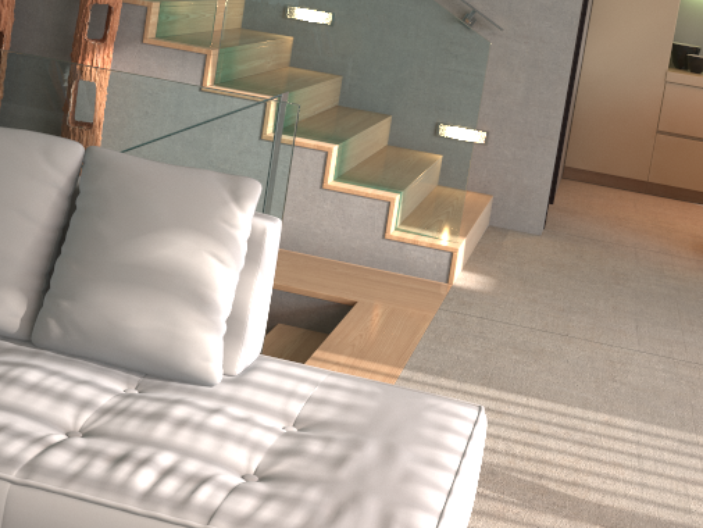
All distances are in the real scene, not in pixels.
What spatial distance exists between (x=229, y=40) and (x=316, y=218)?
932 mm

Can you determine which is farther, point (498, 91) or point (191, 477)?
point (498, 91)

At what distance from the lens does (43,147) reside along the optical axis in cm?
305

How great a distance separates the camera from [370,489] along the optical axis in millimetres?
2534

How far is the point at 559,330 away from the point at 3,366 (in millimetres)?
2885

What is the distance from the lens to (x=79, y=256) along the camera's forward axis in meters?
2.99

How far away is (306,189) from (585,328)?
1.41 m

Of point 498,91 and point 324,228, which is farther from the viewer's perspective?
point 498,91

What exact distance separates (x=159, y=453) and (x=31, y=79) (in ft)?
5.24

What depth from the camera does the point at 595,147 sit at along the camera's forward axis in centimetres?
878

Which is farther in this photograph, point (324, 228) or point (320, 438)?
point (324, 228)

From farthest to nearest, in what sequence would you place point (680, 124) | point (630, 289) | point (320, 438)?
1. point (680, 124)
2. point (630, 289)
3. point (320, 438)

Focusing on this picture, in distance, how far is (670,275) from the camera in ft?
21.3

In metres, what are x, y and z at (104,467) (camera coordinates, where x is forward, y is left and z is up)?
(2.46, 0.47, -0.38)

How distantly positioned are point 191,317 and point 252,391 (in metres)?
0.23

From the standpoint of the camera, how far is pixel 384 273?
224 inches

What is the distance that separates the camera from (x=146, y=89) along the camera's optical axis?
11.9ft

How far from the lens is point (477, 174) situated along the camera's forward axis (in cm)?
695

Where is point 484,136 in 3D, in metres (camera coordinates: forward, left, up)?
(6.88, -0.75, 0.71)

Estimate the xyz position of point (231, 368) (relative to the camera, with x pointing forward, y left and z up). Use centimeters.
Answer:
(309, 29, -25)

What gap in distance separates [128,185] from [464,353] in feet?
6.79

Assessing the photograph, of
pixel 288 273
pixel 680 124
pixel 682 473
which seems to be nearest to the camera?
pixel 682 473

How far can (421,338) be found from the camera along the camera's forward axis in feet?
15.9
